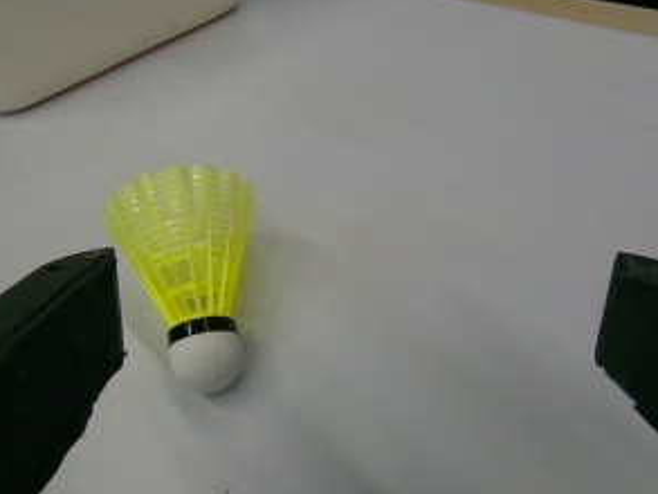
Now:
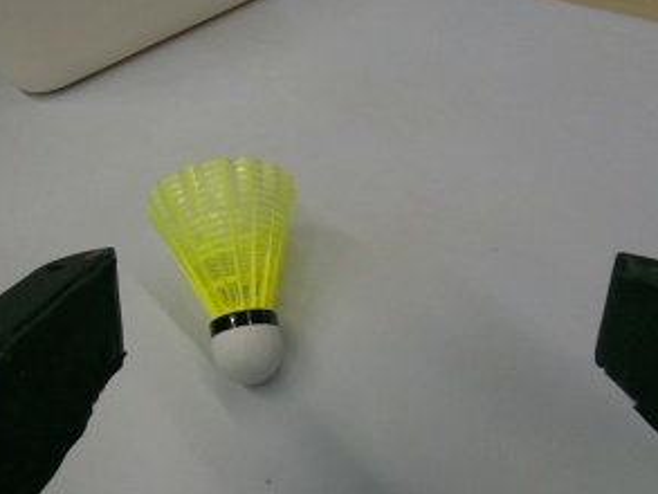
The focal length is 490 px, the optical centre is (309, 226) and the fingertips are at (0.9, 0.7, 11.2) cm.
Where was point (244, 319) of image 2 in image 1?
[201, 326]
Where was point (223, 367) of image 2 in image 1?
[180, 376]
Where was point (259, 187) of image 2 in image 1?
[215, 194]
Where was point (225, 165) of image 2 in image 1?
[180, 172]
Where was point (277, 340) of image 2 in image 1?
[236, 347]
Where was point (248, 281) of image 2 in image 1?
[205, 289]
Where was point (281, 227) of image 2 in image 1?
[239, 234]
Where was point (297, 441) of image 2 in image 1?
[258, 449]
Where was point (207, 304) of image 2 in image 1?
[164, 312]
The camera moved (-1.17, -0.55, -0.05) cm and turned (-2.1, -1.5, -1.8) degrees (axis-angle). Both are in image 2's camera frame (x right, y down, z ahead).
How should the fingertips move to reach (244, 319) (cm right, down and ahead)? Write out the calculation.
Match in image 1: (201, 326)
Lens distortion: small
Corrected for the turn = (201, 326) rotated by (2.1, 1.5, 1.8) degrees = (212, 304)
Parallax in x = 212 − 244 = -32 px
Pixels from centre = 212 − 309 = -97 px
Depth = (focal length × move right − pixels from centre × move ahead) ÷ parallax = (490 × (-1.17) − (-97) × (-0.05)) ÷ (-32) = (-573.3 − 4.85) ÷ (-32) = -578.15 ÷ (-32) = 18.1 cm
Right of the camera = (x − centre x) × depth ÷ focal length = (244 − 309) × 18.1 ÷ 490 = -2.4 cm
Down from the camera = (y − centre y) × depth ÷ focal length = (319 − 226) × 18.1 ÷ 490 = 3.4 cm
From the fingertips = (right, down, depth) − fingertips = (-2.4, 3.4, 18.1) − (0.9, 0.7, 11.2) = (-3.3, 2.7, 6.9) cm
If I closed now, would that point be between the fingertips? no
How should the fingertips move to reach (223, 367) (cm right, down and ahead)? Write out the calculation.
Match in image 1: (180, 376)
Lens distortion: small
Corrected for the turn = (180, 376) rotated by (2.1, 1.5, 1.8) degrees = (191, 352)
Parallax in x = 191 − 223 = -32 px
Pixels from centre = 191 − 309 = -118 px
Depth = (focal length × move right − pixels from centre × move ahead) ÷ parallax = (490 × (-1.17) − (-118) × (-0.05)) ÷ (-32) = (-573.3 − 5.9) ÷ (-32) = -579.2 ÷ (-32) = 18.1 cm
Right of the camera = (x − centre x) × depth ÷ focal length = (223 − 309) × 18.1 ÷ 490 = -3.2 cm
Down from the camera = (y − centre y) × depth ÷ focal length = (367 − 226) × 18.1 ÷ 490 = 5.2 cm
From the fingertips = (right, down, depth) − fingertips = (-3.2, 5.2, 18.1) − (0.9, 0.7, 11.2) = (-4.1, 4.5, 6.9) cm
If I closed now, would that point be between the fingertips? no
